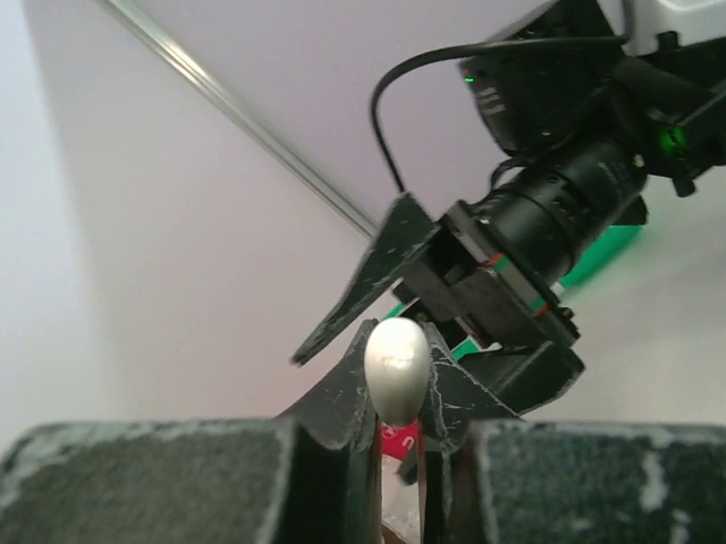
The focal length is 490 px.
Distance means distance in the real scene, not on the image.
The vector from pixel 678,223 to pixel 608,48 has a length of 33.8 cm.
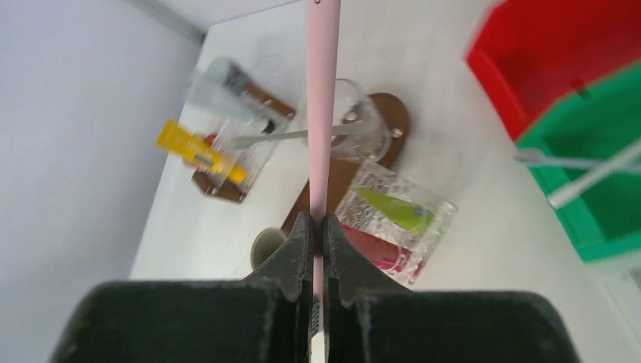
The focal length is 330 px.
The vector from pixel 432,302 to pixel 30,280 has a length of 90.0 cm.
